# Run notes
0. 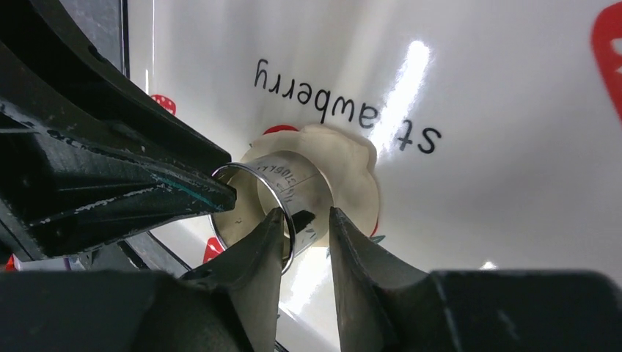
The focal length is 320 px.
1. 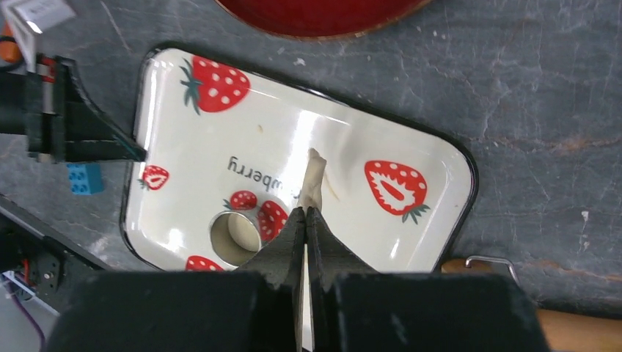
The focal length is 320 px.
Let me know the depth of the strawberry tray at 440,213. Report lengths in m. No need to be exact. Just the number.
0.27
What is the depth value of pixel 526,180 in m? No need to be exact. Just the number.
0.25
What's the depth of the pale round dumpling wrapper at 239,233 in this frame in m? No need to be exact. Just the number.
0.35
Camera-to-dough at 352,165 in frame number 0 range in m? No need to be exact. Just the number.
0.15
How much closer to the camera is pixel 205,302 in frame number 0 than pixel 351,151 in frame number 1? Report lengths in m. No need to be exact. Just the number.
0.25
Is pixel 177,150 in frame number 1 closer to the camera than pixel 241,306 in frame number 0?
No.
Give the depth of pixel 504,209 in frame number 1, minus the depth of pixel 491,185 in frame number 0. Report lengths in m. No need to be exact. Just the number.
0.14
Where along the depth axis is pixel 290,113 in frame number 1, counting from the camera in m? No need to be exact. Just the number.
0.31
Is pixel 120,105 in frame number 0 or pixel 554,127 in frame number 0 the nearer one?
pixel 554,127 in frame number 0
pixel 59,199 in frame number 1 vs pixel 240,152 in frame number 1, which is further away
pixel 59,199 in frame number 1
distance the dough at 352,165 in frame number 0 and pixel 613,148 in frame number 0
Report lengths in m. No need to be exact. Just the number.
0.09
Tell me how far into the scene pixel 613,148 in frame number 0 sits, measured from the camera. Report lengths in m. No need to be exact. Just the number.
0.10
